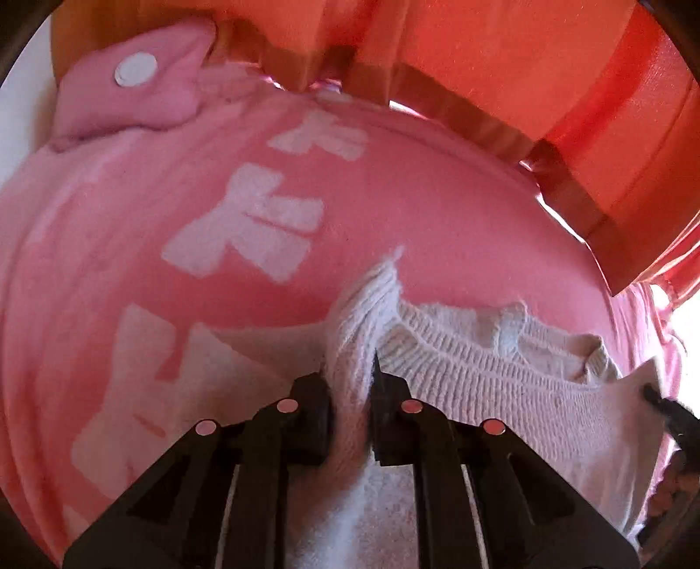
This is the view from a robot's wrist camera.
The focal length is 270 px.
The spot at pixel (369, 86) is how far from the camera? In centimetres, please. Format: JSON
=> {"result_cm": 26.3}
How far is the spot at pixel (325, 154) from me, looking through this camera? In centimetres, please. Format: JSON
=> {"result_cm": 22.8}
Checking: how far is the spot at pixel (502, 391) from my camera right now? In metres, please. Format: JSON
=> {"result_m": 0.146}
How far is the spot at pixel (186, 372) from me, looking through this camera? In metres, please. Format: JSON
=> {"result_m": 0.114}
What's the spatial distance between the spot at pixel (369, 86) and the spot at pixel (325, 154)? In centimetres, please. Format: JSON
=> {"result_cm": 14.0}
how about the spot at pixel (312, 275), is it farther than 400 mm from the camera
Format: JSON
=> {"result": false}
